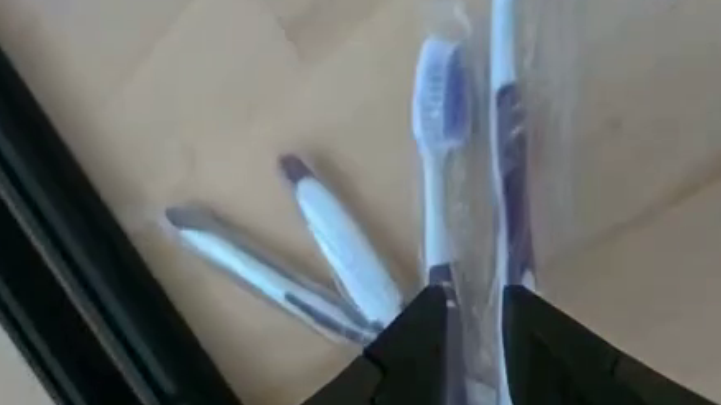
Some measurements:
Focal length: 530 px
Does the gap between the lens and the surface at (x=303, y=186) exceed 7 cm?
Yes.
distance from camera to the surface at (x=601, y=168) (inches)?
5.4 in.
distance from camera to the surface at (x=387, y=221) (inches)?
6.7 in.
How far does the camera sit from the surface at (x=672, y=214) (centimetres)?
13.3 cm.
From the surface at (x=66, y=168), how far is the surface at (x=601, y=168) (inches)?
7.8 in.
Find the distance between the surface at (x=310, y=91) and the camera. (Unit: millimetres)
172 mm.
